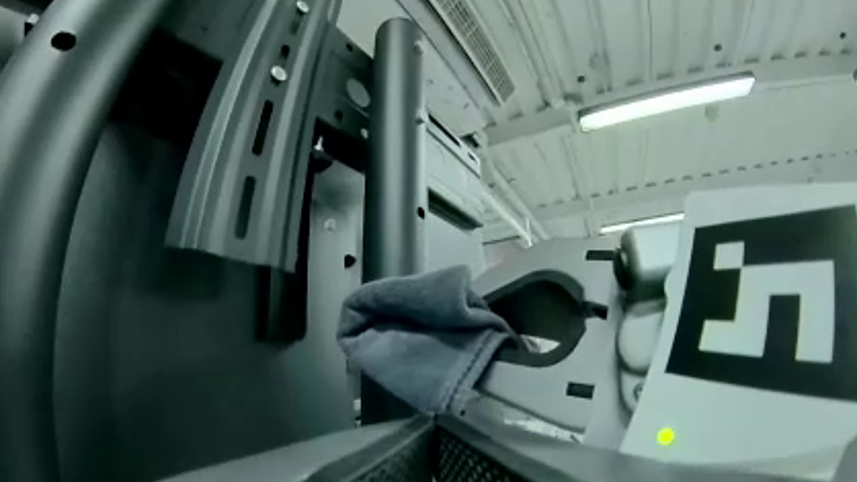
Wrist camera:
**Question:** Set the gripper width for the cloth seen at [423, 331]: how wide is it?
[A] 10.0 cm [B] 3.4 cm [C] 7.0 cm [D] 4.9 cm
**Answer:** [C] 7.0 cm

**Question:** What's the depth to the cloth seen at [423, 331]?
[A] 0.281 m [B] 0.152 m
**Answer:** [B] 0.152 m

